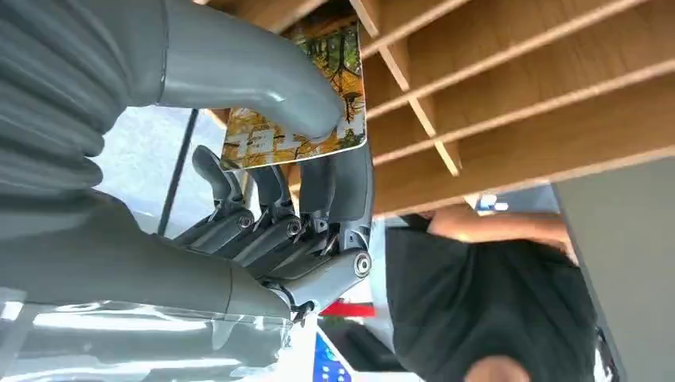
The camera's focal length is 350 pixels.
distance from camera to point column 530, row 315 = 24.6 inches
